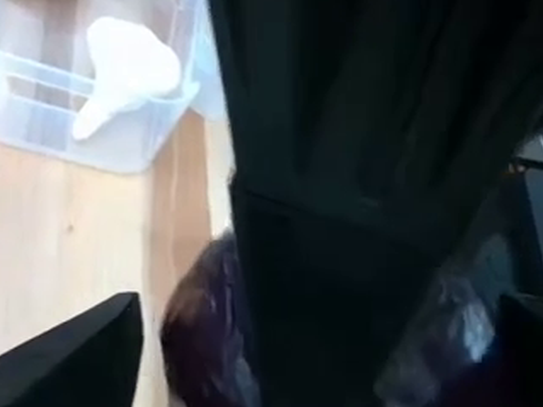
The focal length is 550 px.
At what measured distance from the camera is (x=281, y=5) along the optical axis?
0.061 metres

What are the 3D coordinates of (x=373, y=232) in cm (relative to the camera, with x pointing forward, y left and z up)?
(6.7, -1.2, -0.4)

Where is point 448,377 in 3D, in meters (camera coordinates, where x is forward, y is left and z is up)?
(0.088, -0.029, -0.028)

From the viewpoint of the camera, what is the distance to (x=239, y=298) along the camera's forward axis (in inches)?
3.55

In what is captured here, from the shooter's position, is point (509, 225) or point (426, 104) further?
point (509, 225)

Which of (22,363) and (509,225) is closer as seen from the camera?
(22,363)

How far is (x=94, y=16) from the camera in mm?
393

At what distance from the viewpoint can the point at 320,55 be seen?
0.063 metres

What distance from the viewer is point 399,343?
0.234ft

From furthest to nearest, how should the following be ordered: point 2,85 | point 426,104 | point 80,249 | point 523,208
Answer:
point 523,208 → point 80,249 → point 2,85 → point 426,104

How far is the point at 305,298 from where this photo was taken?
7.4 centimetres

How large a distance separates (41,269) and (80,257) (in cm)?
2.1

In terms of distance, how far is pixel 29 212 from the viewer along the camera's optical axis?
11.97 inches

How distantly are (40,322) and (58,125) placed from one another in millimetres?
107

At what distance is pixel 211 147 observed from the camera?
1.246 ft

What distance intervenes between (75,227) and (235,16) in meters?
0.272

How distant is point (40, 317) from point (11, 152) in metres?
0.101

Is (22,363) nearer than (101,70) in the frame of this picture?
Yes

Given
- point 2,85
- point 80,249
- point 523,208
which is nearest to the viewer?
point 2,85

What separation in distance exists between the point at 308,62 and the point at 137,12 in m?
0.383

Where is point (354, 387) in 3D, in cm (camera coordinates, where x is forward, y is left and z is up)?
(7.6, -1.2, -2.6)

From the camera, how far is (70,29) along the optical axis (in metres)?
0.379

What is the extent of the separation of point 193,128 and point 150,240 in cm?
9.3
